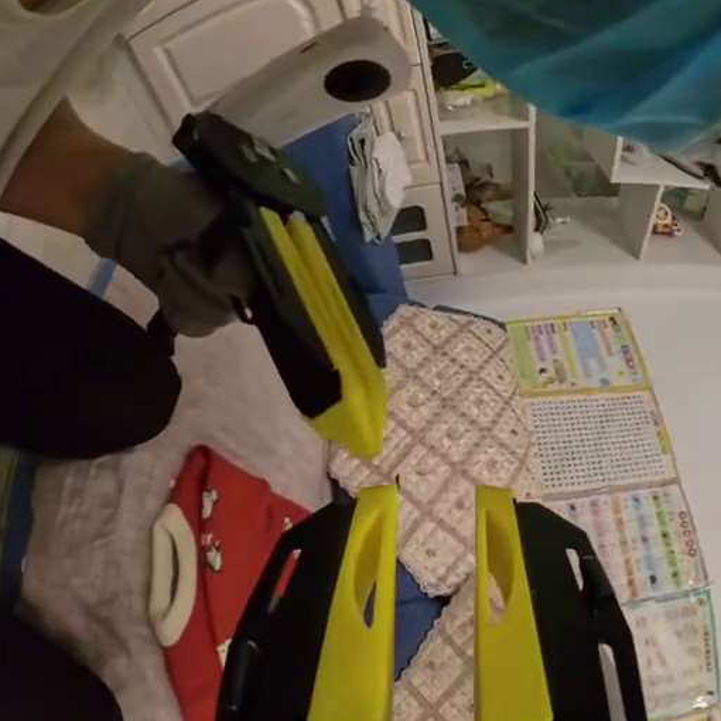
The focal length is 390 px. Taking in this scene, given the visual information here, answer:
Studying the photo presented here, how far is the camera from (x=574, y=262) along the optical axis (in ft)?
6.642

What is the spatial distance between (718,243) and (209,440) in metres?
2.845

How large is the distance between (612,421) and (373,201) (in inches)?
55.22

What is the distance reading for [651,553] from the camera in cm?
117.0

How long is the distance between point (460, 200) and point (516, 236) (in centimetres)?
50.7

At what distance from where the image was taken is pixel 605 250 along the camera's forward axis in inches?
80.13

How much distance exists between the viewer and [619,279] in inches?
78.66

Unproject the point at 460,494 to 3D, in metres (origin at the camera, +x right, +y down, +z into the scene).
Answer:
(0.299, 0.399, 1.128)

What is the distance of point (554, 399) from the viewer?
1.753 metres

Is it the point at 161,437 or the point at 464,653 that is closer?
the point at 161,437

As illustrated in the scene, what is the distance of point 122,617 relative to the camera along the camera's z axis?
0.413 meters

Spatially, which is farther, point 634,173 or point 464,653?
point 634,173

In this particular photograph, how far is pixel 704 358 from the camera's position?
165.2cm

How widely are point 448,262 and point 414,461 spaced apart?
4.272 feet

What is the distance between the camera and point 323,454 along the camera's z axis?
118.6 cm

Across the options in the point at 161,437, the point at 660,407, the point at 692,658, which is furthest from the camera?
the point at 660,407

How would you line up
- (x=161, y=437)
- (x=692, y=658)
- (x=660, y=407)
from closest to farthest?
(x=161, y=437) → (x=692, y=658) → (x=660, y=407)

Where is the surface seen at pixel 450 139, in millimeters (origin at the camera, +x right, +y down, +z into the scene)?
(412, -1237, 2053)

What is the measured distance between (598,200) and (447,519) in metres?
2.447

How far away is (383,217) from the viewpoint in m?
1.484

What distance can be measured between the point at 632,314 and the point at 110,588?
2.492 meters

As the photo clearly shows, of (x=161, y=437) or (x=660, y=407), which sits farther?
(x=660, y=407)

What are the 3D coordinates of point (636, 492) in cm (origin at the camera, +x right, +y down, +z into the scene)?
(118.5, 50.7, 135.2)
